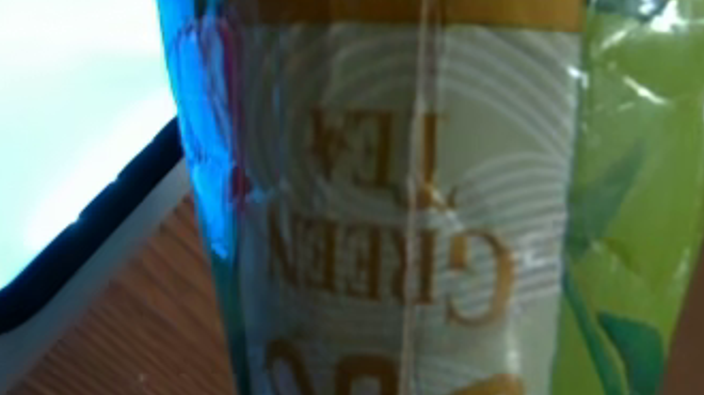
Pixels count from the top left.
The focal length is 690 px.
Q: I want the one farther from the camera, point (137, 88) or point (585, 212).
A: point (137, 88)
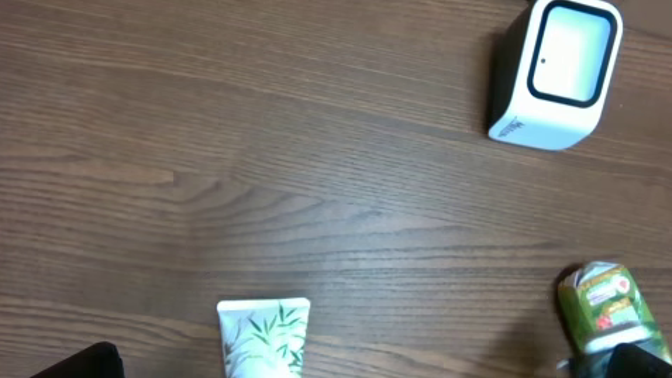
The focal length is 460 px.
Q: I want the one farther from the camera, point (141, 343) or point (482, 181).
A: point (482, 181)
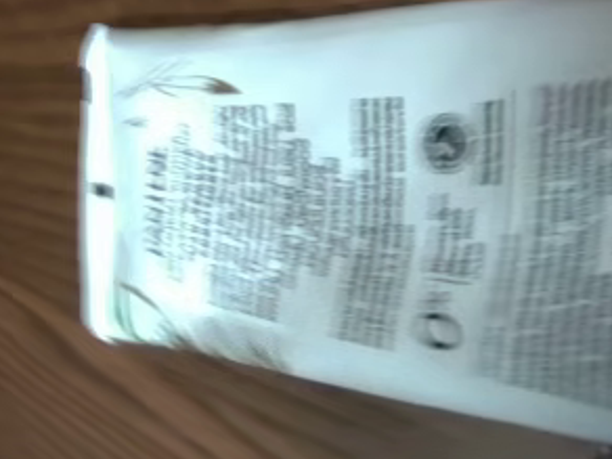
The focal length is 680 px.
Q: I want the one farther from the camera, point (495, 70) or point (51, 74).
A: point (51, 74)
